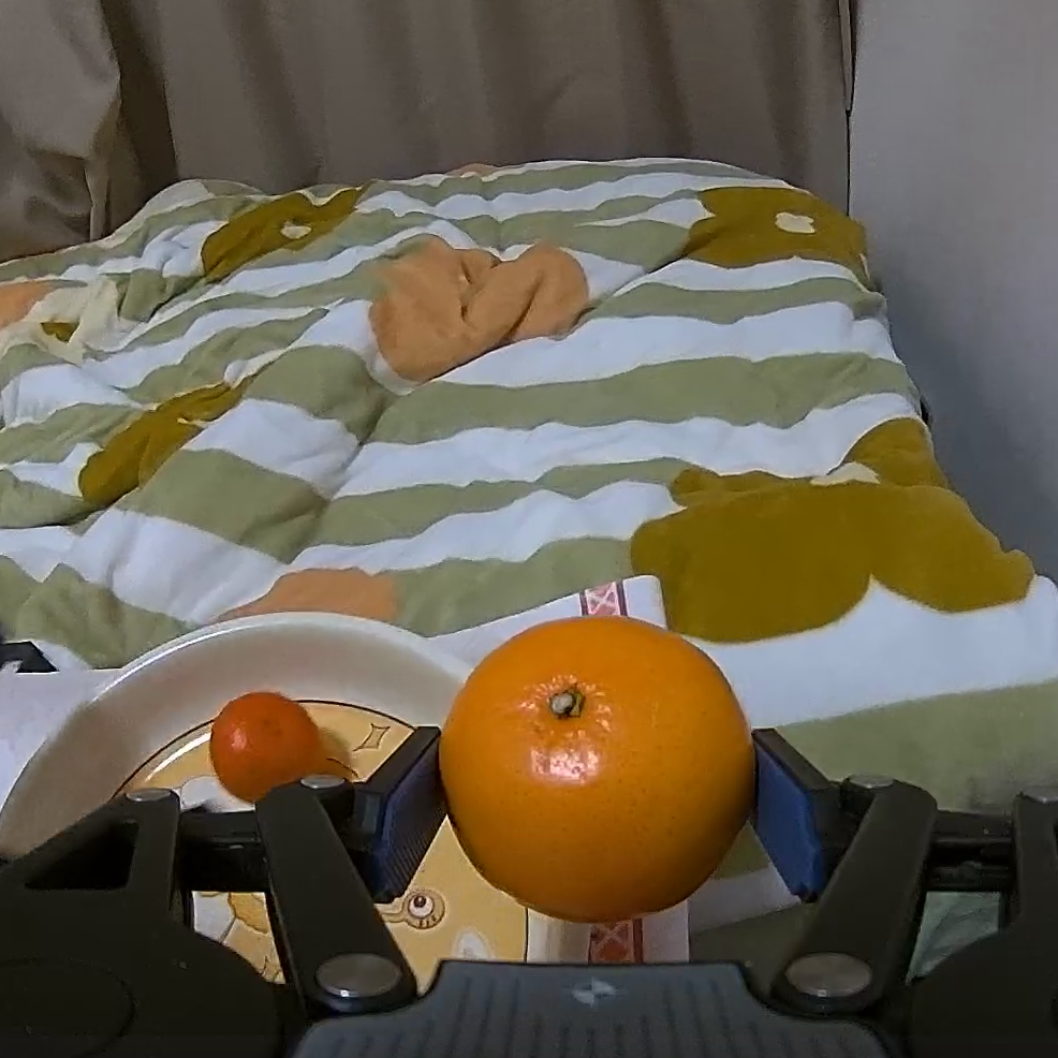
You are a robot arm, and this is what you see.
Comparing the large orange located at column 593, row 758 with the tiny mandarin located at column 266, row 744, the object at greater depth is the tiny mandarin.
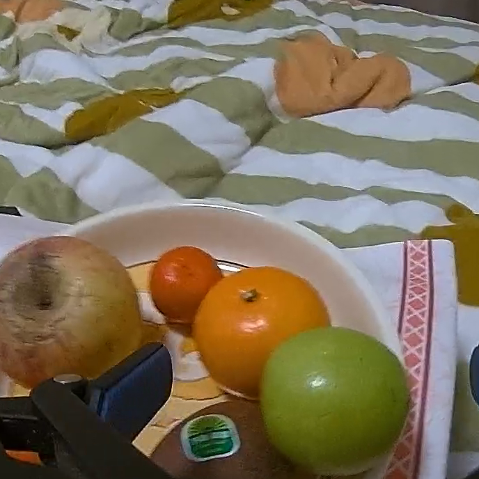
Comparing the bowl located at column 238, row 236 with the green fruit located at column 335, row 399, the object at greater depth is the bowl.
